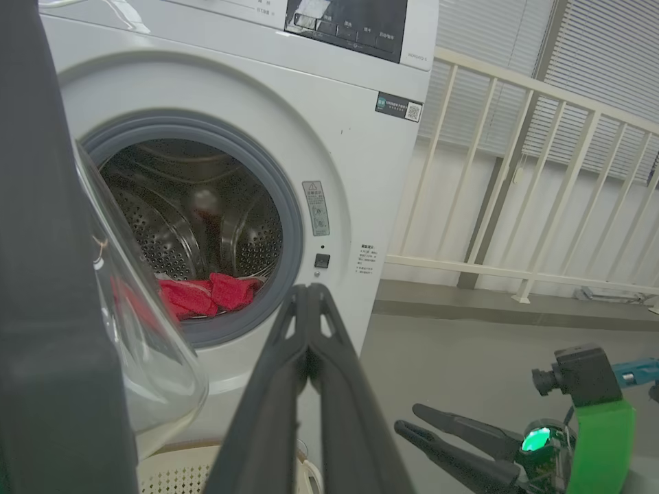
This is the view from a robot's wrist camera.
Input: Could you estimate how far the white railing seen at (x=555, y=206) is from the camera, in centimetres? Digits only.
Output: 151.9
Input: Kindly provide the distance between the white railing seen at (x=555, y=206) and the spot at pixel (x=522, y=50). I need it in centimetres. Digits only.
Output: 66.4
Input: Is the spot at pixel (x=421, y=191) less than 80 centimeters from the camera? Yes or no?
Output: no
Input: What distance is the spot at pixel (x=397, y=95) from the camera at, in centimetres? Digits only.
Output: 44.4
